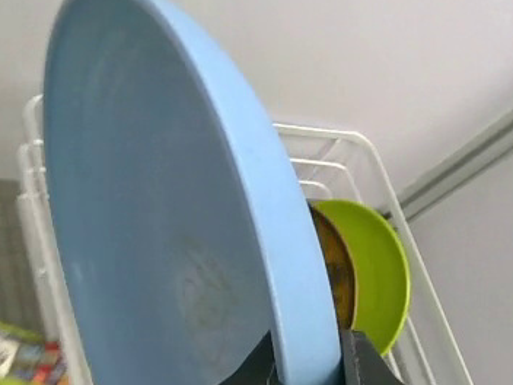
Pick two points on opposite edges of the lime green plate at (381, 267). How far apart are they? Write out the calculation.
Real span ~ 12.5 cm
Edge pixels: (351, 201), (395, 341)
Apparent span = sqrt((395 - 351)**2 + (341 - 201)**2) = 147 px
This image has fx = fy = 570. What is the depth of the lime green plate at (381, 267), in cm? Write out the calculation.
Distance from the camera = focal length * real span / apparent span = 570 * 12.5 / 147 = 48.5 cm
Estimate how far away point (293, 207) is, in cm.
10.8
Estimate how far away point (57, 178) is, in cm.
23.7
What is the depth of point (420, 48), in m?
0.447
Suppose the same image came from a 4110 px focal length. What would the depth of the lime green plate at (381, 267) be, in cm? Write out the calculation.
Distance from the camera = focal length * real span / apparent span = 4110 * 12.5 / 147 = 349.5 cm
